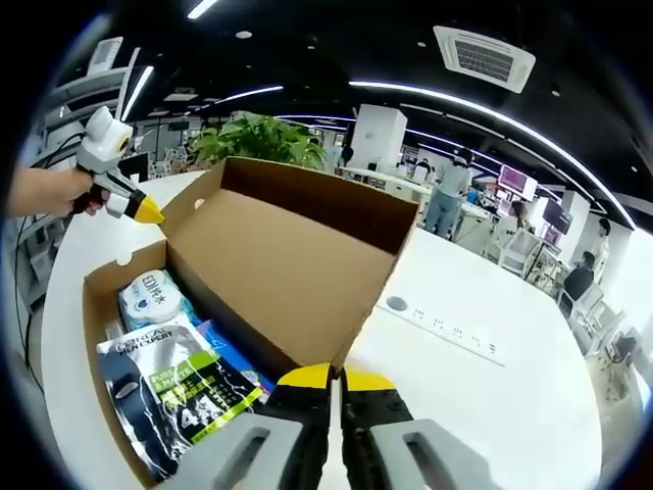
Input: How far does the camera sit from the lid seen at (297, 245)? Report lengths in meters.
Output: Somewhere near 0.21 m.
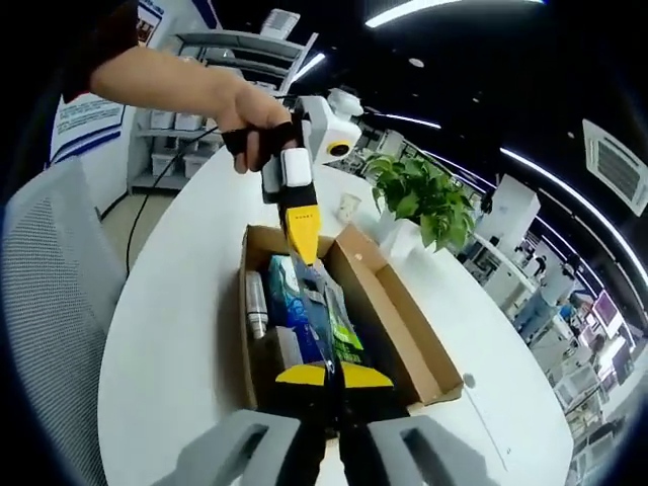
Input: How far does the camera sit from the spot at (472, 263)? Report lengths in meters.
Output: Somewhere near 3.31 m.
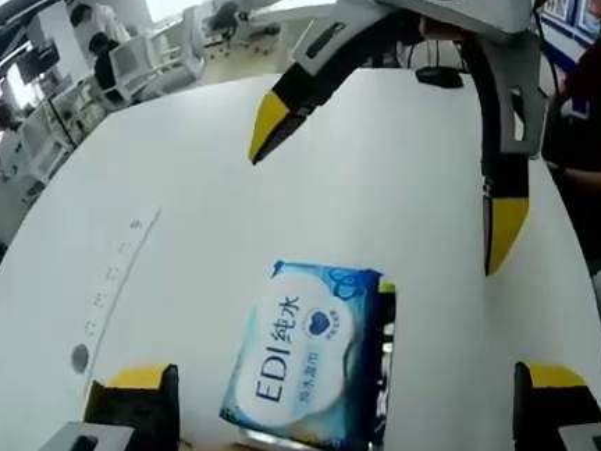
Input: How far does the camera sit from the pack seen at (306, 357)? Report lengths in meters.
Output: Somewhere near 0.17 m.
